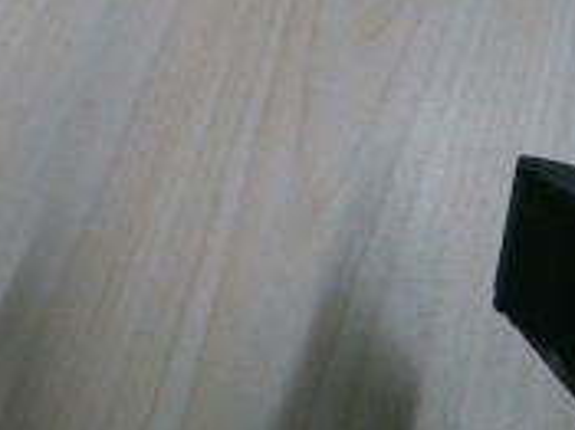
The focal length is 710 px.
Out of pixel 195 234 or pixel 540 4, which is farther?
pixel 540 4

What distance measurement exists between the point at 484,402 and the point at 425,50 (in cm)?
6.7

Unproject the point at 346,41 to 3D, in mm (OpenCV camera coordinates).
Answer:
(12, -35, 144)

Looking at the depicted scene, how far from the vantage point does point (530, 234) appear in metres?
0.10

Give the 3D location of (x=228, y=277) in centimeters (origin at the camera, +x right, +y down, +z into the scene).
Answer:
(-1.0, 1.0, 12.2)

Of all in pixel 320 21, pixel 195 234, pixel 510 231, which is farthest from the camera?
pixel 320 21

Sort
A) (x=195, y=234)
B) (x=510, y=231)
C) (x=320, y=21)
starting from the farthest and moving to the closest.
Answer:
(x=320, y=21) > (x=195, y=234) > (x=510, y=231)

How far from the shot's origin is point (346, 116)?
5.45 inches

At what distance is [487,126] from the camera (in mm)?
145

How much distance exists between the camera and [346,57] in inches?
5.63

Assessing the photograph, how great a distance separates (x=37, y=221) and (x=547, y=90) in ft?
0.34

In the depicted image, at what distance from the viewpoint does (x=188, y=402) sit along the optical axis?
4.47 inches

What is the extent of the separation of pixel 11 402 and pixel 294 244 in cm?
5.3

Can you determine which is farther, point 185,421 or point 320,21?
point 320,21

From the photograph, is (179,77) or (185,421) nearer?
(185,421)

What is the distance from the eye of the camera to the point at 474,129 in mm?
144

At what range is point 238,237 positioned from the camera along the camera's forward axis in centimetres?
12.5

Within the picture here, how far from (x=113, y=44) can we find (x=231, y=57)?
2.3 cm

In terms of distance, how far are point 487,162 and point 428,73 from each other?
0.068 ft

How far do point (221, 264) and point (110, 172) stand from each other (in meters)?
0.03

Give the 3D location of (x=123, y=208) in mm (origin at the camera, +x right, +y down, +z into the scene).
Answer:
(-29, -1, 121)

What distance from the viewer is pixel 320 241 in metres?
0.13

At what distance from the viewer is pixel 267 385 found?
0.12 metres
